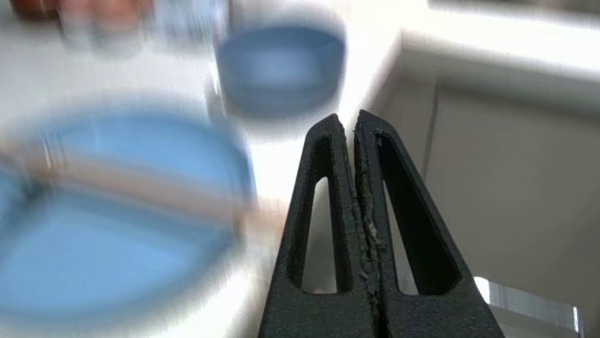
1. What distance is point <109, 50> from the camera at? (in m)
0.540m
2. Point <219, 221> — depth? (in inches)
12.5in
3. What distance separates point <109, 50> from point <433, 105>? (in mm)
360mm
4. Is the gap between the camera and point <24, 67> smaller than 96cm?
yes
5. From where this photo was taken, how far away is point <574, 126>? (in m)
0.577m
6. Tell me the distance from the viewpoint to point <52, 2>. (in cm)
56.3cm
